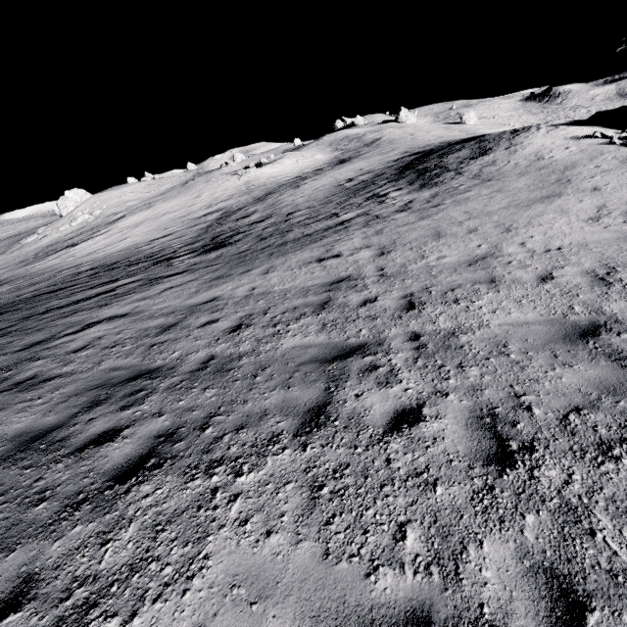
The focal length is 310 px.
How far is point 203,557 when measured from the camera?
104 inches

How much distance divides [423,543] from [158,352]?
6.39 metres

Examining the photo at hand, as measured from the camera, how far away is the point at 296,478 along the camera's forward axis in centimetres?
329

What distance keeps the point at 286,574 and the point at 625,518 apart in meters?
2.82

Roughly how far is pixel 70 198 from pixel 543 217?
59901mm

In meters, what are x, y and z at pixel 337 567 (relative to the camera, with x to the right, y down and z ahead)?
(0.19, 2.01, 2.48)

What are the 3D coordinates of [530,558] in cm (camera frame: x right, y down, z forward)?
(168, 190, 242)

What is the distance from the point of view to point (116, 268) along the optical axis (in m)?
18.8

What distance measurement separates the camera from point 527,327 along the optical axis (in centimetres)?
573

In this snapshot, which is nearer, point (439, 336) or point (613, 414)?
point (613, 414)

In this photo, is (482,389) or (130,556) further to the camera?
(482,389)

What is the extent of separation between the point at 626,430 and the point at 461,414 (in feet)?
5.31

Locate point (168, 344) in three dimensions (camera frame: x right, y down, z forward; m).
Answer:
(-3.43, 0.73, 7.39)

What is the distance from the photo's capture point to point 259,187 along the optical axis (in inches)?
1416

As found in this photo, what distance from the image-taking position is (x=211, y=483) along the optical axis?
10.9 ft

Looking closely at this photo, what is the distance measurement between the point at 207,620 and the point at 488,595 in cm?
202

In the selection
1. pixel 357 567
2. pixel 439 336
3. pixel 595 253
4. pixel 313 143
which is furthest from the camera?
pixel 313 143

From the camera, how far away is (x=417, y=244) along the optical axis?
1084cm

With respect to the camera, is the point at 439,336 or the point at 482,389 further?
the point at 439,336

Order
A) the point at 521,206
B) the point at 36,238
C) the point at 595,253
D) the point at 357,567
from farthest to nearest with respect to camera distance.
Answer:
the point at 36,238, the point at 521,206, the point at 595,253, the point at 357,567

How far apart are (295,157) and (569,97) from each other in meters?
80.9

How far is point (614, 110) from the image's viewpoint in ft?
66.0

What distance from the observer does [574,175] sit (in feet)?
44.5
